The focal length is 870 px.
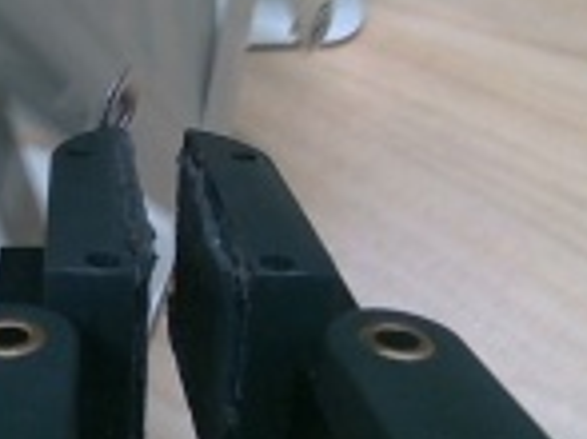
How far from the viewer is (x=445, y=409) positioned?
0.07 m

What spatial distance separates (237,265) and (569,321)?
5.21 inches

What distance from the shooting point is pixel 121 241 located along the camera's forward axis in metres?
0.08

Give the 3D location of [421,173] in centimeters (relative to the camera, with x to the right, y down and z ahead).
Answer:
(2.8, -1.1, 21.6)

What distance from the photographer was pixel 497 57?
23.6 centimetres

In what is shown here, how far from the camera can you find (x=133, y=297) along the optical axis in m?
0.08

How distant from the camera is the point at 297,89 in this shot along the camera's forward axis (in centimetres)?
22.8

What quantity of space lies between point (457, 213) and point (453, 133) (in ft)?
0.07

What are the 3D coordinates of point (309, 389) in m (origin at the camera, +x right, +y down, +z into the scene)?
(0.001, 0.014, 0.077)

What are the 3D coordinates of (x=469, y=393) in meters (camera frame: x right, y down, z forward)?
(0.012, 0.013, 0.069)

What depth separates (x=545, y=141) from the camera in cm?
22.3

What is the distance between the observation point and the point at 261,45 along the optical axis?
0.768 ft

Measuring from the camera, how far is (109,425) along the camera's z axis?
0.08 metres

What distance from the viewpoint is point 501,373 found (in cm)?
19.0
